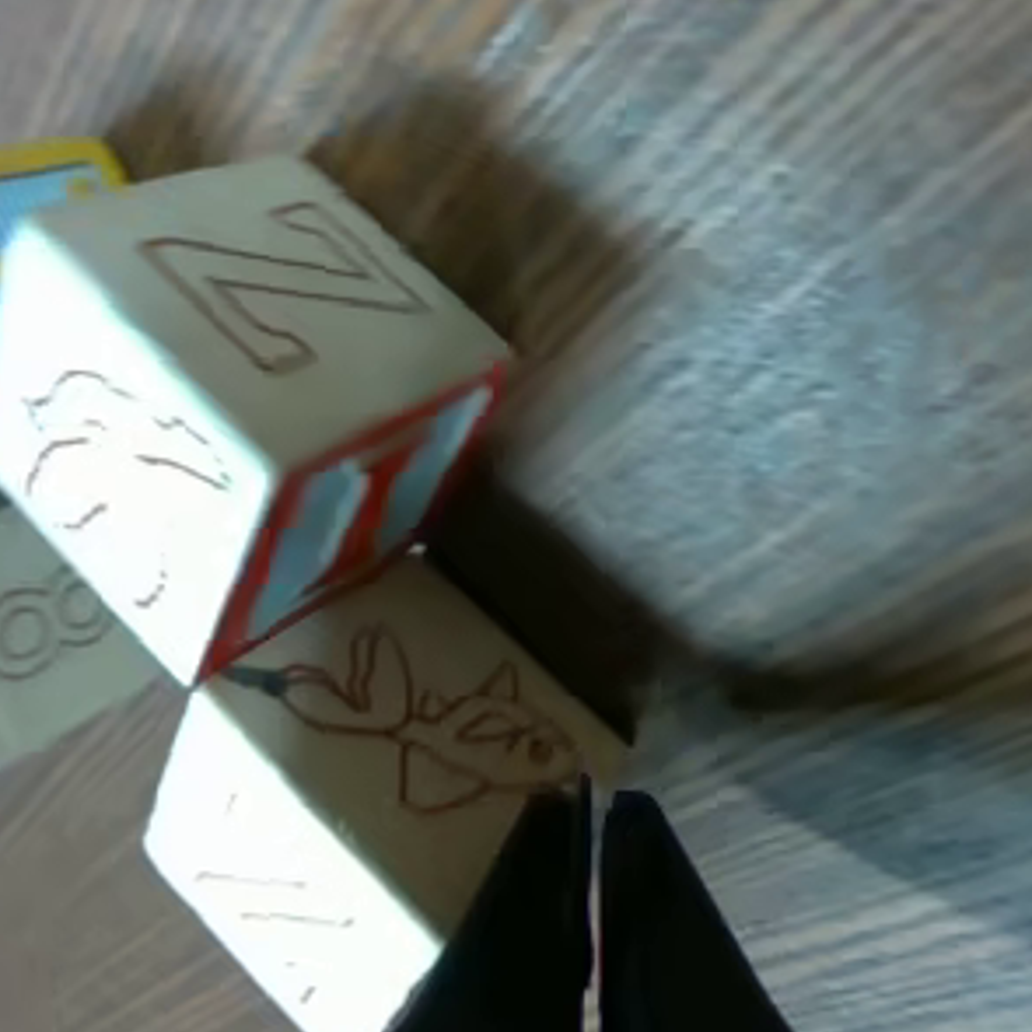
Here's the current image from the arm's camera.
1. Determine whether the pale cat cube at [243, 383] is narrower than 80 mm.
yes
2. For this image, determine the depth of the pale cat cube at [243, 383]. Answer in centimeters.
Its depth is about 8.3 cm.
